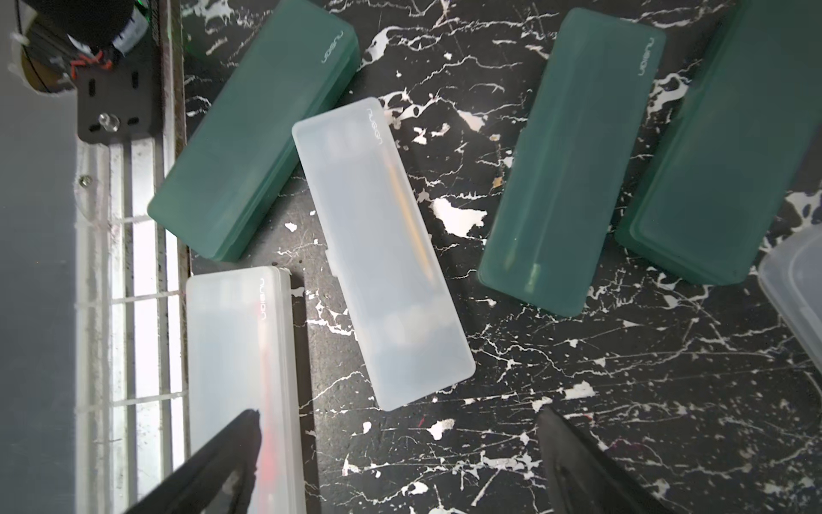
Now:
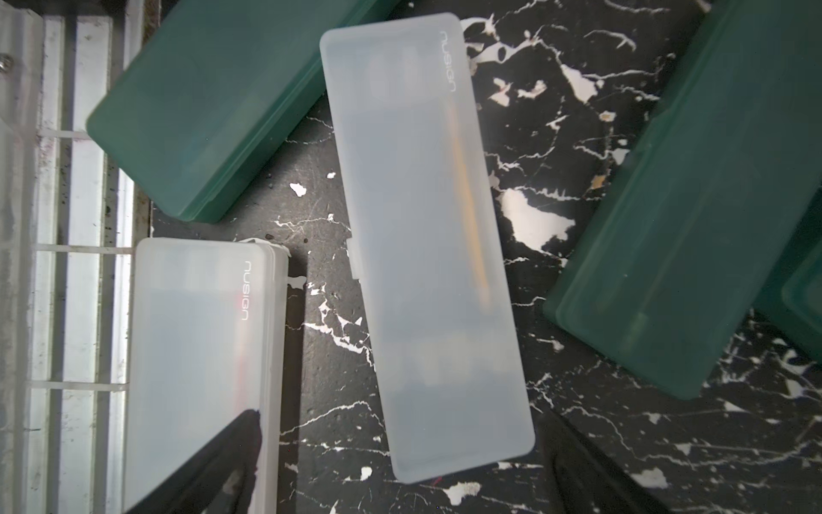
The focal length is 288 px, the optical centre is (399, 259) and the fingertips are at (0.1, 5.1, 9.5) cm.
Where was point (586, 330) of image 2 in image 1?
[500, 283]
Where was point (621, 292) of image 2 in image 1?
[516, 251]
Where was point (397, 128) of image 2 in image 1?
[349, 173]
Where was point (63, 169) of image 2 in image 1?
[127, 245]
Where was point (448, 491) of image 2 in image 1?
[431, 429]
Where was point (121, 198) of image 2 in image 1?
[168, 257]
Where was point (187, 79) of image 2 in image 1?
[210, 168]
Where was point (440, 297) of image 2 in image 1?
[396, 280]
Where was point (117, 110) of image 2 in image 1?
[167, 195]
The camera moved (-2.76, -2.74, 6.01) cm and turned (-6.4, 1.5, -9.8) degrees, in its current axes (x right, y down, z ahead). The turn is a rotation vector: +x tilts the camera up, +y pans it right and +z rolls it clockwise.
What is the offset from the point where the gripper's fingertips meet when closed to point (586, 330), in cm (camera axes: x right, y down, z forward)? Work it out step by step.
In image 1: (500, 283)
Lens distortion: small
Without the rotation = (500, 283) rotated by (6.4, -1.5, 9.8) degrees = (488, 267)
Parallax in x = 488 - 586 = -98 px
Pixels from centre = 488 - 399 = 89 px
Depth = (focal length * move right - pixels from centre * move ahead) / parallax = (288 * (-2.76) - 89 * 6.01) / (-98) = (-794.88 - 534.89) / (-98) = -1329.77 / (-98) = 13.6 cm
Right of the camera: about 8.9 cm
Down from the camera: about 3.1 cm
From the fingertips = (right, down, depth) - fingertips = (8.9, 3.1, 13.6) - (0.1, 5.1, 9.5) = (8.8, -2.0, 4.1) cm
Between the fingers? no
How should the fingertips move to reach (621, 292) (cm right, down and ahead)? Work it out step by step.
In image 1: (516, 251)
Lens distortion: small
Without the rotation = (516, 251) rotated by (6.4, -1.5, 9.8) degrees = (510, 238)
Parallax in x = 510 - 621 = -111 px
Pixels from centre = 510 - 399 = 111 px
Depth = (focal length * move right - pixels from centre * move ahead) / parallax = (288 * (-2.76) - 111 * 6.01) / (-111) = (-794.88 - 667.11) / (-111) = -1461.99 / (-111) = 13.2 cm
Right of the camera = (x - centre x) * depth / focal length = (621 - 399) * 13.2 / 288 = 10.2 cm
Down from the camera = (y - centre y) * depth / focal length = (292 - 259) * 13.2 / 288 = 1.5 cm
From the fingertips = (right, down, depth) - fingertips = (10.2, 1.5, 13.2) - (0.1, 5.1, 9.5) = (10.1, -3.6, 3.7) cm
Between the fingers? no
